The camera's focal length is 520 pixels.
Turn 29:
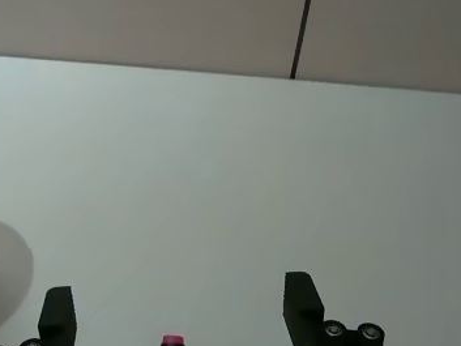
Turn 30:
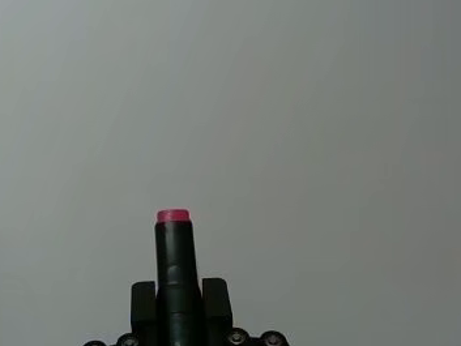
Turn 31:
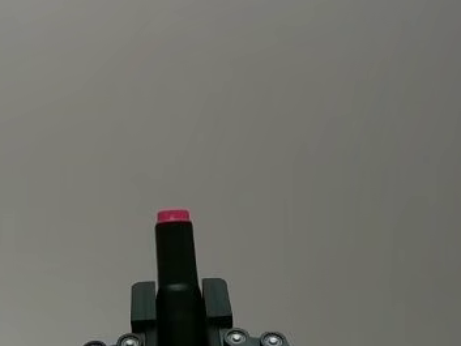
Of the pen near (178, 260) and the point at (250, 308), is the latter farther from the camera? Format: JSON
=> {"value": true}
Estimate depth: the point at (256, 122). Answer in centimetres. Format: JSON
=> {"value_cm": 41.1}
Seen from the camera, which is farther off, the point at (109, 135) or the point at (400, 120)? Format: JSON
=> {"value": "point at (109, 135)"}
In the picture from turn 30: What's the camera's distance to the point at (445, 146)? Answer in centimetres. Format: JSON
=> {"value_cm": 29.0}
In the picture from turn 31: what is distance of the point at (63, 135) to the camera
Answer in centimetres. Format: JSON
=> {"value_cm": 46.5}
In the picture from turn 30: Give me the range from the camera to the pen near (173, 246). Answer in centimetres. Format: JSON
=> {"value_cm": 16.2}
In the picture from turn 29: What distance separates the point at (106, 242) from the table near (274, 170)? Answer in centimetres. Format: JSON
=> {"value_cm": 14.1}
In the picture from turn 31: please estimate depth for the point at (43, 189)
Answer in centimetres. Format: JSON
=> {"value_cm": 48.3}
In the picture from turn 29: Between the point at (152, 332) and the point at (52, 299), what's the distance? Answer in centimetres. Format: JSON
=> {"value_cm": 17.1}
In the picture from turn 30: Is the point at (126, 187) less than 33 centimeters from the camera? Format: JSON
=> {"value": true}
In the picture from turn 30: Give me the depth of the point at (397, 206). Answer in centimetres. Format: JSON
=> {"value_cm": 26.8}
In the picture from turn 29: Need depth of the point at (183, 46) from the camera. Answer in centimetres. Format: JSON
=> {"value_cm": 46.2}
